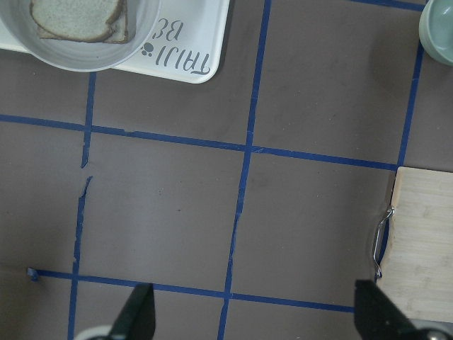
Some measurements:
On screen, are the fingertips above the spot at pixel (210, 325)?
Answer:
yes
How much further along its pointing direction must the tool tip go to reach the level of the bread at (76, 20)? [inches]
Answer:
approx. 11 inches
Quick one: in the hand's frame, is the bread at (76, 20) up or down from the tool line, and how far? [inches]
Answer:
9 inches up
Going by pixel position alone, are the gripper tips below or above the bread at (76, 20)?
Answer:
below
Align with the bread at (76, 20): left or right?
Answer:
left
